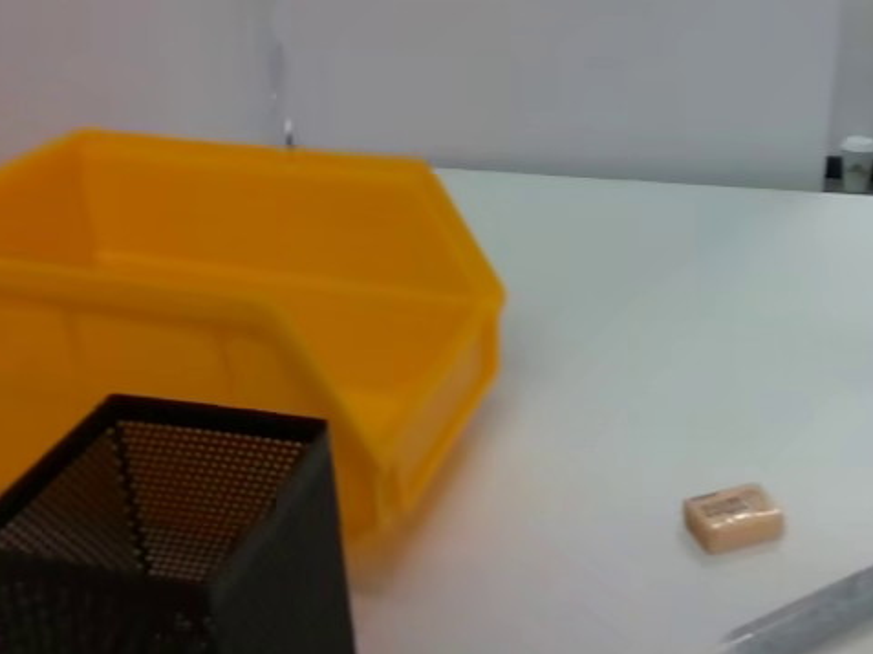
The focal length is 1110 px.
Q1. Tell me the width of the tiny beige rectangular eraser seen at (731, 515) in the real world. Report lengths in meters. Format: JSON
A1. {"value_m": 0.023}

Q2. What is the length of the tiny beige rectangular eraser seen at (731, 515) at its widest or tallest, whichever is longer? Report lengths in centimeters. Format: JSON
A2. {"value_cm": 3.6}

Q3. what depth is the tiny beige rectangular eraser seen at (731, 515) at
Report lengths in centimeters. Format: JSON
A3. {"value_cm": 43.0}

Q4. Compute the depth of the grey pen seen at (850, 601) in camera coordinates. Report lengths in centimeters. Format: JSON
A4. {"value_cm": 38.9}

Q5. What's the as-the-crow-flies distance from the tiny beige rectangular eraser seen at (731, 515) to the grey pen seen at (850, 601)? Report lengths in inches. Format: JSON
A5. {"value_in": 2.2}

